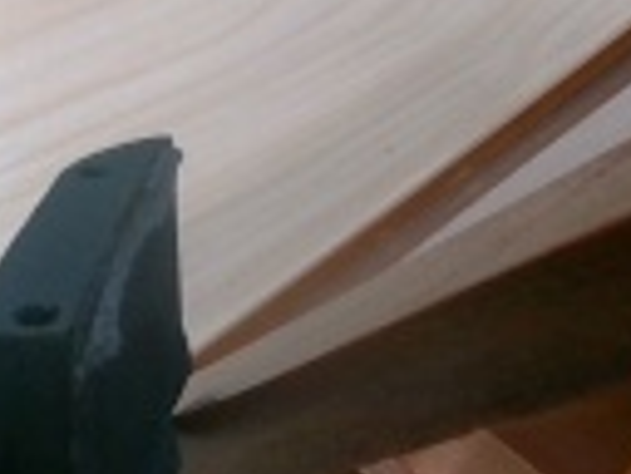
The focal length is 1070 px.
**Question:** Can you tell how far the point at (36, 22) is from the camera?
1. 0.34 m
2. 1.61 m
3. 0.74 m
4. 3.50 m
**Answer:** 1

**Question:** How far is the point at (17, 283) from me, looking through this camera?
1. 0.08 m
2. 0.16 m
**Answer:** 1

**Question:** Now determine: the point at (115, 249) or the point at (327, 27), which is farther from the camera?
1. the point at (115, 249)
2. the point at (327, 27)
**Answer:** 2

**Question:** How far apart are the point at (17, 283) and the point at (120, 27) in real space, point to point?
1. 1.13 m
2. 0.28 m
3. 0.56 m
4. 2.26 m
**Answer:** 2

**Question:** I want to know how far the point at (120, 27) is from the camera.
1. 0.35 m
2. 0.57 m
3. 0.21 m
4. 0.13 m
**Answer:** 1

